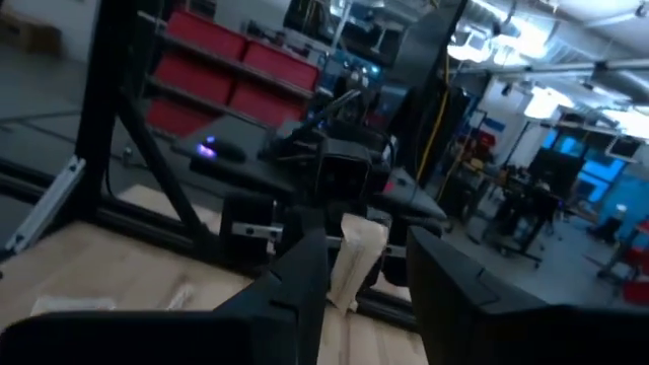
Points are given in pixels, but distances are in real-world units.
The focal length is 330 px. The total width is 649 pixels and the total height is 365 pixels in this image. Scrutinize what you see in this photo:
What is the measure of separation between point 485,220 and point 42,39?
20.489ft

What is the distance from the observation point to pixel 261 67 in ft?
8.74

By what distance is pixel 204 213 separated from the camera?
725mm

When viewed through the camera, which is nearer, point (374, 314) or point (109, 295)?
point (109, 295)

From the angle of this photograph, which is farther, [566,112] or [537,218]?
[566,112]

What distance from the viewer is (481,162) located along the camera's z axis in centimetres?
462.4

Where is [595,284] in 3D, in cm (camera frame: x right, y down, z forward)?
(350.9, 130.7, 426.4)

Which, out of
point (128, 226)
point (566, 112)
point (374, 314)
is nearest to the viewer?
point (128, 226)

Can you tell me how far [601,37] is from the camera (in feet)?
13.80

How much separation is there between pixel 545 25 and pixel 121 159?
17.091ft

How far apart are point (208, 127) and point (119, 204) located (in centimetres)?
54.1

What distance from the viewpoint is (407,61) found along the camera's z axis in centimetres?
105.4

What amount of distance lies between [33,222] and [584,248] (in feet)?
20.68

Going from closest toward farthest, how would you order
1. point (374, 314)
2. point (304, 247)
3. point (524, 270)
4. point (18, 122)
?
1. point (304, 247)
2. point (374, 314)
3. point (18, 122)
4. point (524, 270)

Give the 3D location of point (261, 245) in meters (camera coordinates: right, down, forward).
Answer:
(-0.058, 0.054, 0.288)

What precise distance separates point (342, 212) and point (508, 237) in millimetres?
4907

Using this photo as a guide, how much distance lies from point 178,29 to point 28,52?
2953 millimetres

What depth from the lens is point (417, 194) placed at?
1017 mm

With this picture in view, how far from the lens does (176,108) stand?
8.638 feet

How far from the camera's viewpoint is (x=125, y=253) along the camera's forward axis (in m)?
0.52

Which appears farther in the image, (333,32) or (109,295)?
(333,32)

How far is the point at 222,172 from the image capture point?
2.871ft

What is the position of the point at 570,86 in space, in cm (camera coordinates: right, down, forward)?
(359.7, -144.6, 482.8)
